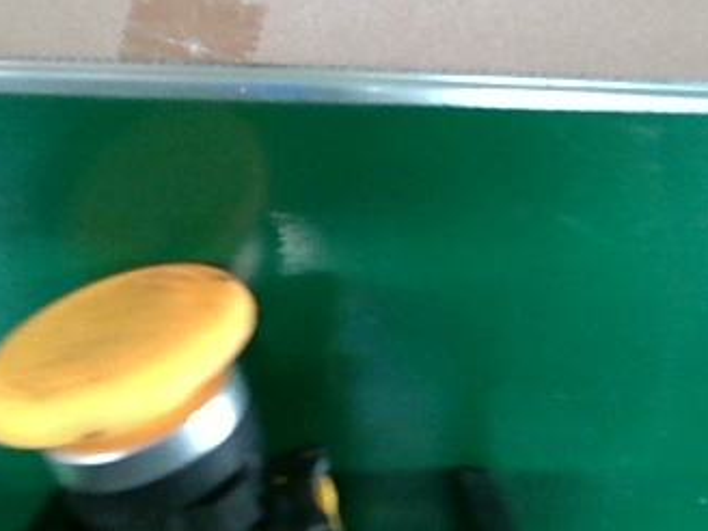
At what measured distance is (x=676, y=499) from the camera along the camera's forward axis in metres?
0.15

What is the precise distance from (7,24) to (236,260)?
0.305 feet

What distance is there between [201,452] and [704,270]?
82 mm

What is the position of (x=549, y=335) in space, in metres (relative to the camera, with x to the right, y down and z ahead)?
(0.032, 0.011, 0.138)

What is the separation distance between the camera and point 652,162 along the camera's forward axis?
0.13 metres

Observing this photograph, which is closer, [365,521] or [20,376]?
[20,376]

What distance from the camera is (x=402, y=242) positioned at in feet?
0.43

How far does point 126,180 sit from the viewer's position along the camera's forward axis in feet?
0.42

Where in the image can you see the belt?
(685, 292)

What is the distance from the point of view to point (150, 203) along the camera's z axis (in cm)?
12.9

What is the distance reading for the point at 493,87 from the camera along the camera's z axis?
4.98 inches

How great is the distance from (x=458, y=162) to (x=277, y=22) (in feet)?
0.25

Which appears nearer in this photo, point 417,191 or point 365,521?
point 417,191

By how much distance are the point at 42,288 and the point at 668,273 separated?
3.90 inches

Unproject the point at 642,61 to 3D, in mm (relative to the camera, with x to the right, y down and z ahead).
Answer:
(67, -47, 191)

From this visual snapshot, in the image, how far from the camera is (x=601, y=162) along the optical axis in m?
0.13

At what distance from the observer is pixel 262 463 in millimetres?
136
